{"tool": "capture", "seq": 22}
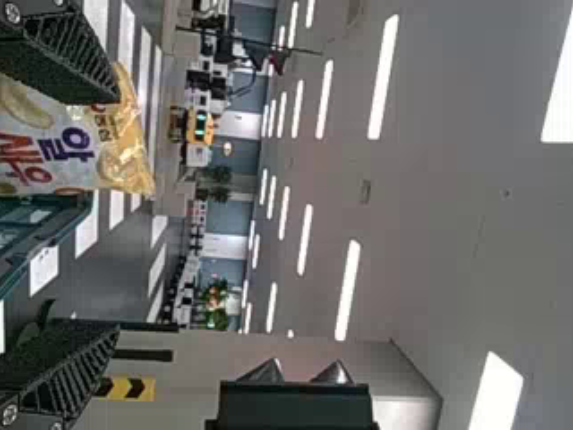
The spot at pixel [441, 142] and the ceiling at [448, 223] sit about sixty-four centimetres from each other.
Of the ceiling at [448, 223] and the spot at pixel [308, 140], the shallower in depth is the ceiling at [448, 223].
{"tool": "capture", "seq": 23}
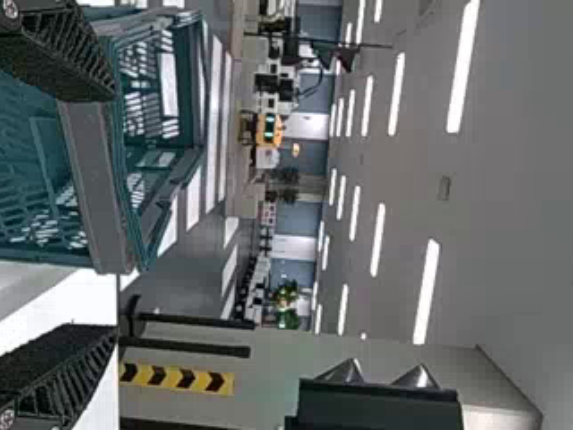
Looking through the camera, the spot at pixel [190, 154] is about fifty-six centimetres away.
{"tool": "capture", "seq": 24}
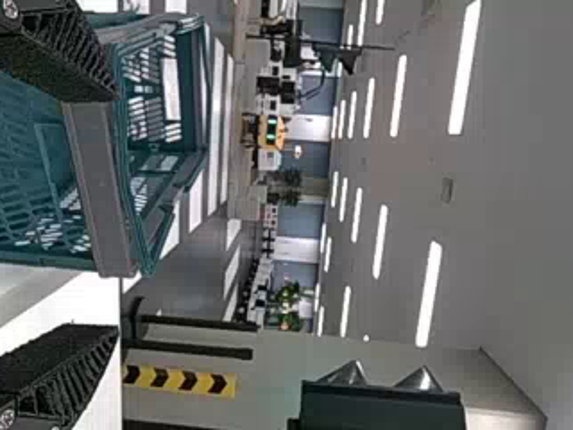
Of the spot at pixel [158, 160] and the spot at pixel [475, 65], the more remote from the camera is the spot at pixel [475, 65].
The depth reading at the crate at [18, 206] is thirty-three centimetres.
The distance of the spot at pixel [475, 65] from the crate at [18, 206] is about four hundred nineteen centimetres.
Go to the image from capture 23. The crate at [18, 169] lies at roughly thirty centimetres from the camera.
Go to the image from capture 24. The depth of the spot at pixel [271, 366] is two hundred seventy-one centimetres.
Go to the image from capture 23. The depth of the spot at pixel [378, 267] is six hundred fifty-one centimetres.
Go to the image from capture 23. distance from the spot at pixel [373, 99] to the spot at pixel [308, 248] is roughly four hundred forty-eight centimetres
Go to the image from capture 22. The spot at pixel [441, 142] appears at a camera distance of two hundred ninety-nine centimetres.
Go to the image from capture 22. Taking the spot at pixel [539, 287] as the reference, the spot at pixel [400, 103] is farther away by one hundred seventy-four centimetres.
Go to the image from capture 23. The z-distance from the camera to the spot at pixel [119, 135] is twenty-nine centimetres.
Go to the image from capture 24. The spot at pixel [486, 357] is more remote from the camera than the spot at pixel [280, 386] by fifty-eight centimetres.
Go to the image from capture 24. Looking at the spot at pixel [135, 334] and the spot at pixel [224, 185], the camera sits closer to the spot at pixel [135, 334].
